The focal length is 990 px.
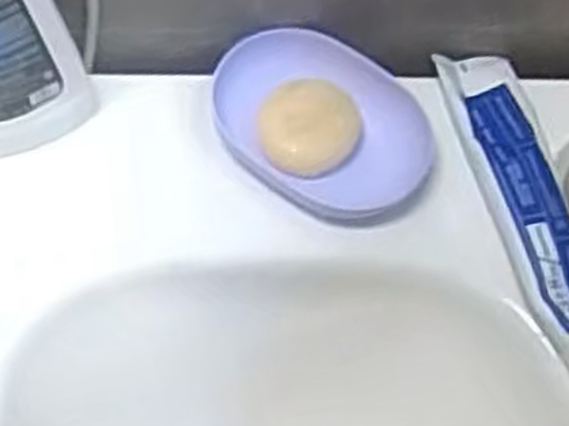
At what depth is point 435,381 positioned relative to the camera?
1.807ft

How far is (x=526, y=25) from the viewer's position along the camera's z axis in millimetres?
601

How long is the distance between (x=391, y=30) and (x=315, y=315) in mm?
175

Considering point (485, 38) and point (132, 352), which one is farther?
point (485, 38)

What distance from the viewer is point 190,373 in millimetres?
557

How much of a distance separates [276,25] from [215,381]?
0.685ft

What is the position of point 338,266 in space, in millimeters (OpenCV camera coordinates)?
(30, 31, 561)

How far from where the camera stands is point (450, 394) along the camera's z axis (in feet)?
1.802

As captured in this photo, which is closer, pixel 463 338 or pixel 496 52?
pixel 463 338

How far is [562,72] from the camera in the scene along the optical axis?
631 millimetres

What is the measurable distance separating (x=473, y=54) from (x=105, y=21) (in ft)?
0.732

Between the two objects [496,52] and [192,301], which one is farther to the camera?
[496,52]

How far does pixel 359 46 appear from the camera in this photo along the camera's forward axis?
1.941 ft

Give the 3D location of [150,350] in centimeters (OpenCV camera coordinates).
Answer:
(-7.6, 7.8, 55.2)

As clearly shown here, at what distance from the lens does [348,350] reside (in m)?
0.556

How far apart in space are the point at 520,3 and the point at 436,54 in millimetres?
55

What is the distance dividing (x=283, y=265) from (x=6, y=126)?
172 millimetres

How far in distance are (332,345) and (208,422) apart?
3.31 inches

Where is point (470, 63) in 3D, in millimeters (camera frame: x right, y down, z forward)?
(112, -91, 619)

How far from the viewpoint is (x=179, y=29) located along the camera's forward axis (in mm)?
578

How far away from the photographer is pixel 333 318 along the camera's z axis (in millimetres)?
557
